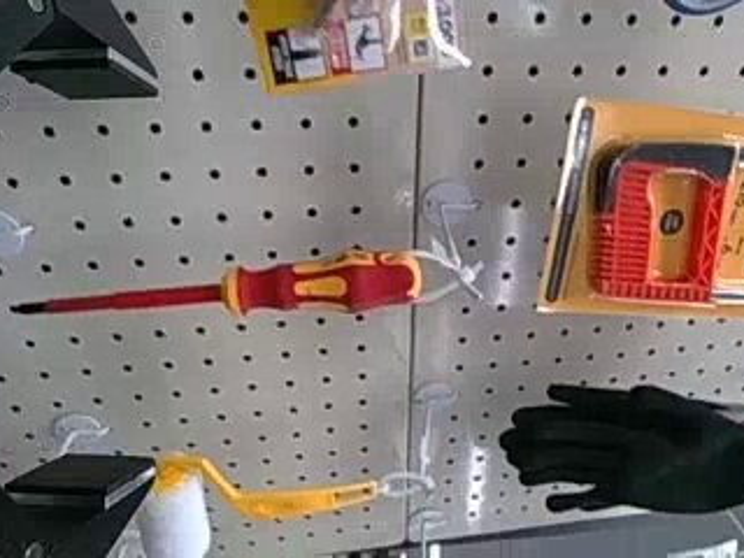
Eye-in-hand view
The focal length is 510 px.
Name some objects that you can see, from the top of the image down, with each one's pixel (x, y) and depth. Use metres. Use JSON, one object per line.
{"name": "yellow plastic package", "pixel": [301, 45], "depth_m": 0.212}
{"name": "white hook", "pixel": [445, 47], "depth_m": 0.224}
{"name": "red yellow screwdriver", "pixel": [352, 280], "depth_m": 0.252}
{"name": "white hook", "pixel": [433, 396], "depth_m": 0.434}
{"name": "white hook", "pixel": [70, 428], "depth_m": 0.390}
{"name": "yellow paint roller", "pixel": [173, 521], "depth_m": 0.314}
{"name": "white hook", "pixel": [421, 521], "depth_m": 0.521}

